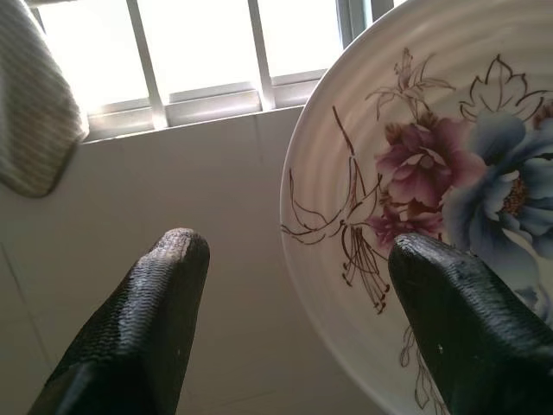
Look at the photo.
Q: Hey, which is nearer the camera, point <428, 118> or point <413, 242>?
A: point <413, 242>
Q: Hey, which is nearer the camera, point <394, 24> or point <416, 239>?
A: point <416, 239>
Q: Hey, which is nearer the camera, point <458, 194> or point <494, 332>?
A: point <494, 332>
